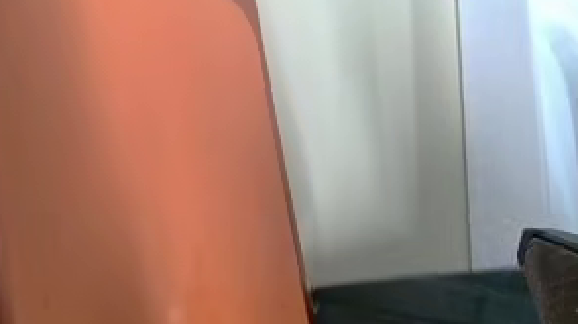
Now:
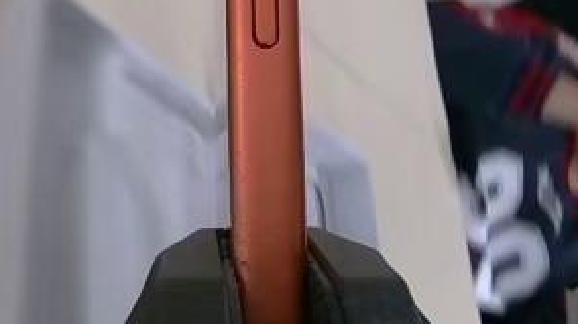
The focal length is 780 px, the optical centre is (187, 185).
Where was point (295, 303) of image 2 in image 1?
on the gripper
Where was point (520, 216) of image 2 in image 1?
out of view
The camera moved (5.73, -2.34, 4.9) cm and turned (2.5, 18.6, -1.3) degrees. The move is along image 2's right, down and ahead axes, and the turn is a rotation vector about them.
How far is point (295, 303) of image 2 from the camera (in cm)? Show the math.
In image 1: it moves with the camera, so can't triangulate
Estimated depth ≈ 8.2 cm
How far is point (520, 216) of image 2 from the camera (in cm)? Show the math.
In image 1: out of view, so can't triangulate
Estimated depth ≈ 100.1 cm
